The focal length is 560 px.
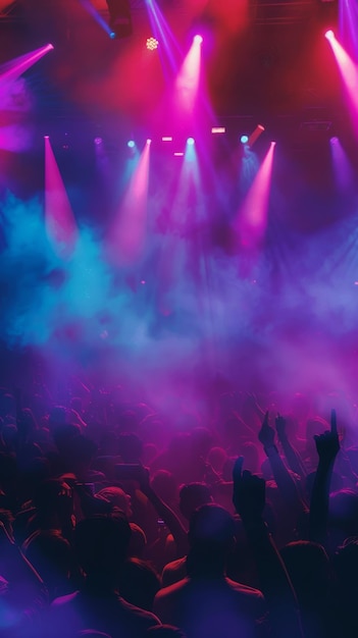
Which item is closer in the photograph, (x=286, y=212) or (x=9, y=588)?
(x=9, y=588)

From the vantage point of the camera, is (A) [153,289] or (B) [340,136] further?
(A) [153,289]

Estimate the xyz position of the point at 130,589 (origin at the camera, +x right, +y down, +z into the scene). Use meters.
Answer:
(-0.20, 1.12, 2.32)

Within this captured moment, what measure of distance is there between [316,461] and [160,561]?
205 cm

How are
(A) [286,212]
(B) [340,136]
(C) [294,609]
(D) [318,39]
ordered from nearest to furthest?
1. (C) [294,609]
2. (D) [318,39]
3. (B) [340,136]
4. (A) [286,212]

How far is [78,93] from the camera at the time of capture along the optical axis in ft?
26.2

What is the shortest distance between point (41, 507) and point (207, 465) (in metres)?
1.72

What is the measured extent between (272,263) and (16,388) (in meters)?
8.56

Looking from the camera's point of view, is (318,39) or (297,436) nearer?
(297,436)

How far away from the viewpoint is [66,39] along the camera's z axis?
7355 millimetres

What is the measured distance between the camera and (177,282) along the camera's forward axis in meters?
13.1

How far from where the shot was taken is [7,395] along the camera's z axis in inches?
268

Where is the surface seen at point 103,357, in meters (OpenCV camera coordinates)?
(-1.76, 0.89, 13.09)

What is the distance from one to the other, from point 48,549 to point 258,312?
10.8 m

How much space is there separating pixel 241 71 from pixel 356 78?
5.36 ft

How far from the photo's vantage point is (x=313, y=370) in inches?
489

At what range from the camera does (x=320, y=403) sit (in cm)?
706

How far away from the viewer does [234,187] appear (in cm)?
1148

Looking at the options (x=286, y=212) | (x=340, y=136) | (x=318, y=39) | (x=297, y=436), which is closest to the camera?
(x=297, y=436)

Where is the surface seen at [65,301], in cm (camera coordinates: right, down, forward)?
(-259, -41, 1284)

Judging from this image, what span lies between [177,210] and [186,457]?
8526 millimetres

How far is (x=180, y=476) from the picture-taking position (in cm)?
432

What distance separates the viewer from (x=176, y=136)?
9.16 meters
